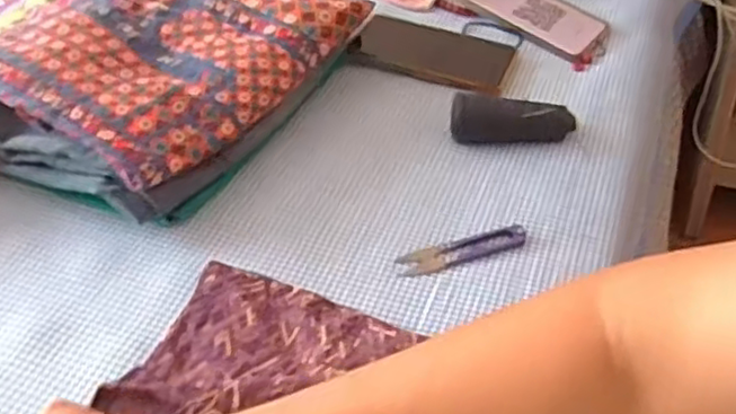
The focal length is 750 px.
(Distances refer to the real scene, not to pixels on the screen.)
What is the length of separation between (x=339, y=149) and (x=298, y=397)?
1.015ft

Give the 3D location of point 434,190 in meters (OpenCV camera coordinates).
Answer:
(0.058, -0.016, 0.626)

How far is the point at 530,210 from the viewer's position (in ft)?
1.971

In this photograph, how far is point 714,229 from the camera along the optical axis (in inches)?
46.68

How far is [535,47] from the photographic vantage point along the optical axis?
75.8 cm

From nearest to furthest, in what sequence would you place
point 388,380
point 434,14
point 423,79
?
point 388,380
point 423,79
point 434,14

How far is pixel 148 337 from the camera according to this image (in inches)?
21.56

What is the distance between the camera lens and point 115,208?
0.602 meters

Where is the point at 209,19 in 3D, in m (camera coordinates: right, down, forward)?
(-0.140, -0.171, 0.685)

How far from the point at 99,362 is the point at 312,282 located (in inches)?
5.76

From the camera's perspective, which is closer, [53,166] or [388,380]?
[388,380]

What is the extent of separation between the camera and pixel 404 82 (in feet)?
2.397

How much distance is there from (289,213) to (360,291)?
0.097 m

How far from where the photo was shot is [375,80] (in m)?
0.735

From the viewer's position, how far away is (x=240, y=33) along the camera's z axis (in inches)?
26.53

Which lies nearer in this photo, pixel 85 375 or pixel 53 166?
pixel 85 375

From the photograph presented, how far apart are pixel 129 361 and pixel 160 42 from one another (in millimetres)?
279

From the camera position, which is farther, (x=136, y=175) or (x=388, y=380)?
(x=136, y=175)

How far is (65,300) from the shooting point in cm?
57.2

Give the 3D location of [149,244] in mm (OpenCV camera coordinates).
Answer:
(-160, 25, 595)

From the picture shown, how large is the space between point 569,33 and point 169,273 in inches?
18.15

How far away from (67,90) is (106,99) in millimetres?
28

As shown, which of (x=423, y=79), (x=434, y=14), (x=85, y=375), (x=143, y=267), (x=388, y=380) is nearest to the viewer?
(x=388, y=380)
